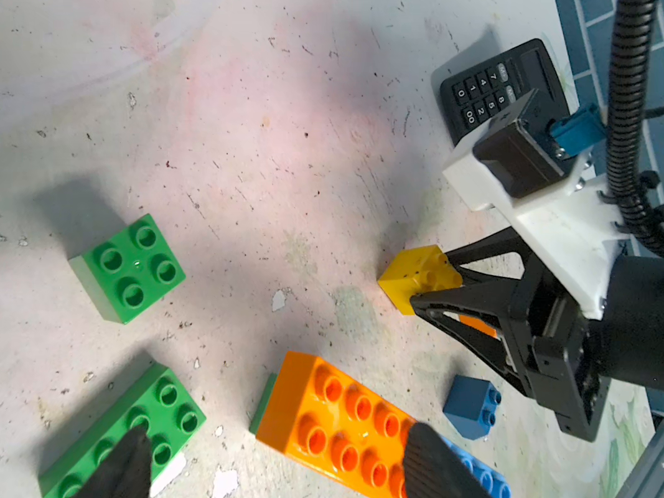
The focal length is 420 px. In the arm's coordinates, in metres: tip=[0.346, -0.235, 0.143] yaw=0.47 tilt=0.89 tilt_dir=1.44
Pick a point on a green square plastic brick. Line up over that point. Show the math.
Green square plastic brick: at (130, 269)
Going straight down, the gripper lands at: (120, 361)
Offset right in the image ≈ -0.010 m, after correcting for the viewing angle (in raw pixels, the point is right of the landing spot)
Offset up in the image ≈ 0.039 m
Image right, in the arm's axes = (cos(yaw), sin(yaw)) = (cos(0.47), sin(0.47)) = (0.892, 0.453)
Image up, in the arm's axes = (-sin(yaw), cos(yaw)) = (-0.453, 0.892)
Move = offset right × image right + offset up × image up = -0.010 × (0.892, 0.453) + 0.039 × (-0.453, 0.892) = (-0.027, 0.030) m
Goal = tip + move = (0.346, -0.235) + (-0.027, 0.030) = (0.319, -0.205) m
Distance to move = √((-0.027)² + 0.030²) = 0.040 m
Lined up before the move (within 0.02 m)? 0.040 ≥ 0.02, so no
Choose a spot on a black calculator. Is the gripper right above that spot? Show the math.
Black calculator: at (495, 85)
Going straight down, the gripper lands at: (120, 361)
Offset right in the image ≈ 0.321 m
Offset up in the image ≈ 0.210 m
Image right, in the arm's axes = (cos(yaw), sin(yaw)) = (cos(0.47), sin(0.47)) = (0.892, 0.453)
Image up, in the arm's axes = (-sin(yaw), cos(yaw)) = (-0.453, 0.892)
Move = offset right × image right + offset up × image up = 0.321 × (0.892, 0.453) + 0.210 × (-0.453, 0.892) = (0.191, 0.333) m
Goal = tip + move = (0.346, -0.235) + (0.191, 0.333) = (0.537, 0.098) m
Distance to move = √(0.191² + 0.333²) = 0.384 m
Lined up (within 0.02 m)? 0.384 ≥ 0.02, so no
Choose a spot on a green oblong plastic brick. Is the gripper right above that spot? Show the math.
Green oblong plastic brick: at (132, 414)
Going straight down, the gripper lands at: (120, 361)
Offset right in the image ≈ 0.001 m
Offset up in the image ≈ -0.018 m
Image right, in the arm's axes = (cos(yaw), sin(yaw)) = (cos(0.47), sin(0.47)) = (0.892, 0.453)
Image up, in the arm's axes = (-sin(yaw), cos(yaw)) = (-0.453, 0.892)
Move = offset right × image right + offset up × image up = 0.001 × (0.892, 0.453) + (-0.018) × (-0.453, 0.892) = (0.009, -0.016) m
Goal = tip + move = (0.346, -0.235) + (0.009, -0.016) = (0.355, -0.251) m
Distance to move = √(0.009² + (-0.016)²) = 0.018 m
Lined up (within 0.02 m)? 0.018 < 0.02, so yes
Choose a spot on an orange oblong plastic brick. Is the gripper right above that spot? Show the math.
Orange oblong plastic brick: at (336, 425)
Going straight down, the gripper lands at: (120, 361)
Offset right in the image ≈ 0.046 m
Offset up in the image ≈ -0.012 m
Image right, in the arm's axes = (cos(yaw), sin(yaw)) = (cos(0.47), sin(0.47)) = (0.892, 0.453)
Image up, in the arm's axes = (-sin(yaw), cos(yaw)) = (-0.453, 0.892)
Move = offset right × image right + offset up × image up = 0.046 × (0.892, 0.453) + (-0.012) × (-0.453, 0.892) = (0.046, 0.010) m
Goal = tip + move = (0.346, -0.235) + (0.046, 0.010) = (0.392, -0.225) m
Distance to move = √(0.046² + 0.010²) = 0.047 m
Lined up (within 0.02 m)? 0.047 ≥ 0.02, so no
